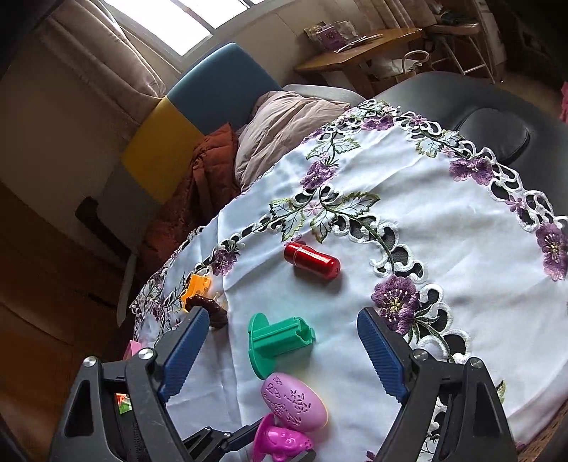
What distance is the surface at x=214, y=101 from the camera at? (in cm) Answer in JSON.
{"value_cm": 71.6}
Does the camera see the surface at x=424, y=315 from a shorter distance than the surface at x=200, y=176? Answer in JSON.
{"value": true}
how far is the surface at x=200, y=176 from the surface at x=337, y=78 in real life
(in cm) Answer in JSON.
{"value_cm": 69.0}
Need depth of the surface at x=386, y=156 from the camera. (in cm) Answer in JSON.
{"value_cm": 26.0}
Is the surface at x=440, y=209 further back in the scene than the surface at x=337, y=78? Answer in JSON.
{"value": false}
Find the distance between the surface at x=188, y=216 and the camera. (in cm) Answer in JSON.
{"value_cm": 67.2}
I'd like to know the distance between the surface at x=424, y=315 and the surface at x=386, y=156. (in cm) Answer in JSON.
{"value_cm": 21.6}
